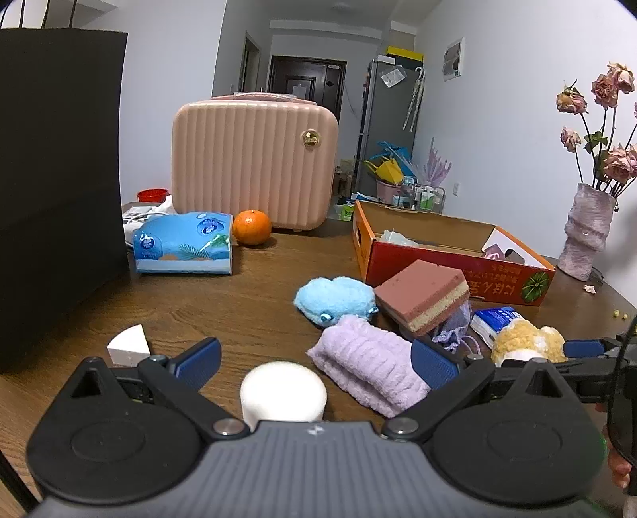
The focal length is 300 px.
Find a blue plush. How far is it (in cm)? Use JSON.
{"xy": [323, 301], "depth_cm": 30.0}
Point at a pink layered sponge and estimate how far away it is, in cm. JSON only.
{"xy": [423, 294], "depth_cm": 26.2}
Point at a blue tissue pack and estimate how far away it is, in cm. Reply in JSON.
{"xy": [193, 242], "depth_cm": 35.5}
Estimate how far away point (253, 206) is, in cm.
52.0
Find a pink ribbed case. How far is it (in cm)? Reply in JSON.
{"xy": [242, 153], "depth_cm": 47.7}
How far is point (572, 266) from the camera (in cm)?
55.6
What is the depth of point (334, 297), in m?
0.301
